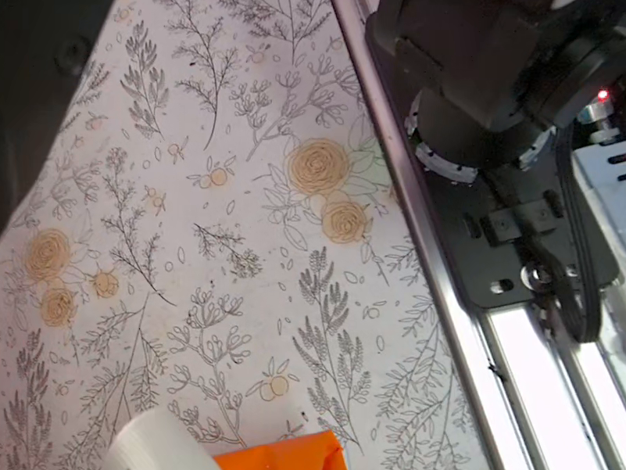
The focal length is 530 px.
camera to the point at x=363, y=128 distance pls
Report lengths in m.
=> It's 0.377 m away.
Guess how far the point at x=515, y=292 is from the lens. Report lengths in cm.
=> It's 32.9 cm away.
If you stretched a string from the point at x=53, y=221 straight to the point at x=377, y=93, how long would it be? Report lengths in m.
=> I get 0.243 m.
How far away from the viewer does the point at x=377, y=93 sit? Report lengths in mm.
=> The point at x=377, y=93 sits about 381 mm away.
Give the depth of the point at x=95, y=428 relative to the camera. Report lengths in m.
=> About 0.311 m from the camera.
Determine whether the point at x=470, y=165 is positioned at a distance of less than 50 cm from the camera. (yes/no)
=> Yes.
